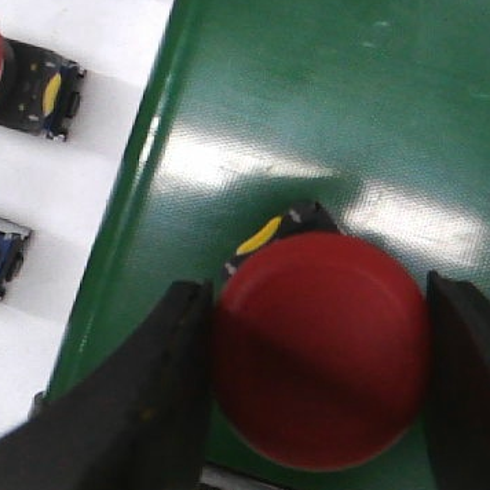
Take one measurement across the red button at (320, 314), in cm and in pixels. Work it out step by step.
Real size ≈ 3.9 cm
Opposite edges: (320, 229), (320, 471)
Size in the image = 471 − 229 = 242 px
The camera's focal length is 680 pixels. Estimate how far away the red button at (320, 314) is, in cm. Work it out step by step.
Distance from the camera = focal length × real size / size in the image = 680 × 3.9 / 242 = 11.0 cm
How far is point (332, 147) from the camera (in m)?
0.19
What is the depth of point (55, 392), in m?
0.18
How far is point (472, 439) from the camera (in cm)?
8.7
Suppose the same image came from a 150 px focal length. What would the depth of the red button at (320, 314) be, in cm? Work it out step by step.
Distance from the camera = focal length × real size / size in the image = 150 × 3.9 / 242 = 2.4 cm
